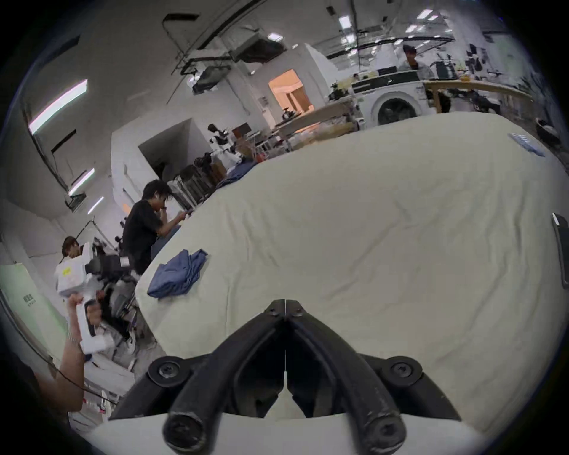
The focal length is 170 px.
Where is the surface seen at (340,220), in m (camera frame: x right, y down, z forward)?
(0.117, -0.015, 0.339)

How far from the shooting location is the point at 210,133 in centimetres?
436.2

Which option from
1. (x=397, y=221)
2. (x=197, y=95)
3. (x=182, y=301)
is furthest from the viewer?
(x=197, y=95)

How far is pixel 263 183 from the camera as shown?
75.6 centimetres

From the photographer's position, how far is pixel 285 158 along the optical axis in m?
0.96

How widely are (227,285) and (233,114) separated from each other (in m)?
6.39

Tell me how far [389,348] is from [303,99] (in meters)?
6.84

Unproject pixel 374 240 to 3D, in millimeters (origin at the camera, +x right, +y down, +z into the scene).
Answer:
(153, 22, 261)

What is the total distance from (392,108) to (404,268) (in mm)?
1441

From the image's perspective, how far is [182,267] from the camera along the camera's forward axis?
440 millimetres

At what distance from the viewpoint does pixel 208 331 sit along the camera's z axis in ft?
0.92

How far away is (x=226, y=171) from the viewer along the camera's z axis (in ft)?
15.88

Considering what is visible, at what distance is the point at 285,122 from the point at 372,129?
116.8 centimetres

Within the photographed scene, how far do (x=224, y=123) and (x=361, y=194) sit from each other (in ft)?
19.43

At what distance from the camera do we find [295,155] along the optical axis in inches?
35.96

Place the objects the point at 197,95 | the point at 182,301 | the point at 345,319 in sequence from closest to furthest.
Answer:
1. the point at 345,319
2. the point at 182,301
3. the point at 197,95

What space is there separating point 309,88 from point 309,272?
6.49 metres

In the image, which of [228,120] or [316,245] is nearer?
[316,245]

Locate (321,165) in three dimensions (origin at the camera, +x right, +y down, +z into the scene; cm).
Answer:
(14.1, -24.1, 61.1)

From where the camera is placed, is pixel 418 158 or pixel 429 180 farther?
pixel 418 158

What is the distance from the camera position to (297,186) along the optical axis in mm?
559

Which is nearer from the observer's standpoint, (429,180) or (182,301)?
(429,180)

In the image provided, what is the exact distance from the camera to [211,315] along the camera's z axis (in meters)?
0.31
